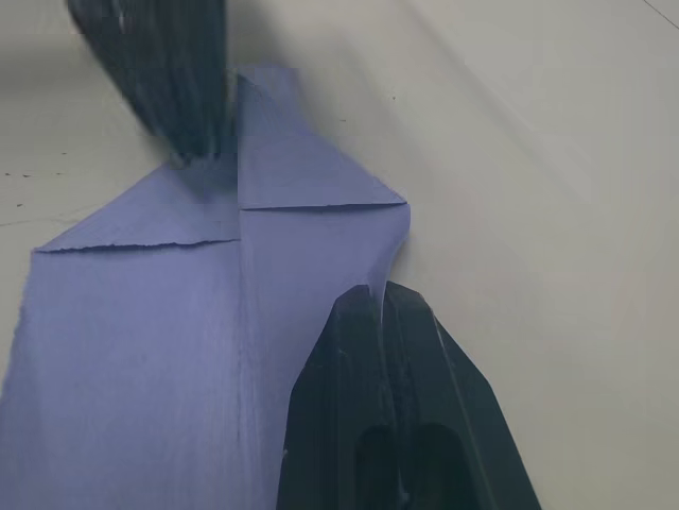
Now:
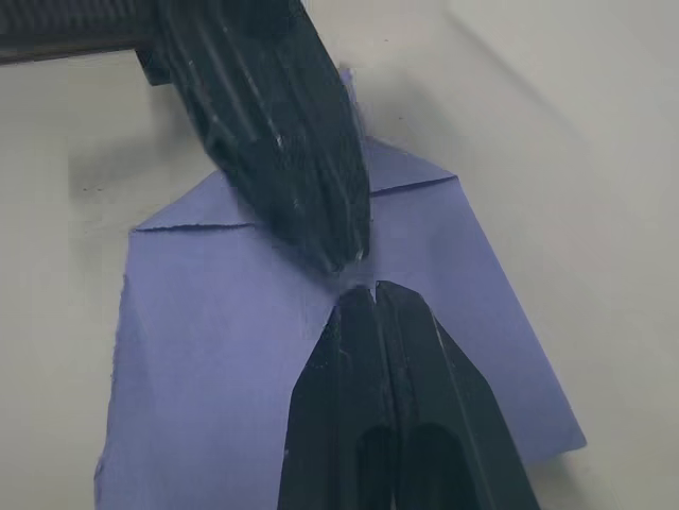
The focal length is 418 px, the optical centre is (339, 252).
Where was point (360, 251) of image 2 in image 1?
moved
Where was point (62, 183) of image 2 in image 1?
out of view
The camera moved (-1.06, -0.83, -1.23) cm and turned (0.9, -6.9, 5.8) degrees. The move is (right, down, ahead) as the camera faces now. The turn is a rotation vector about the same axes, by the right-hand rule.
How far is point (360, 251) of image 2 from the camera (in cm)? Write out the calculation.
In image 1: it moved, so can't triangulate
Estimated depth ~ 10.0 cm
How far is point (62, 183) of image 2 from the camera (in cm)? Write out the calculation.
In image 1: out of view, so can't triangulate
Estimated depth ~ 15.0 cm
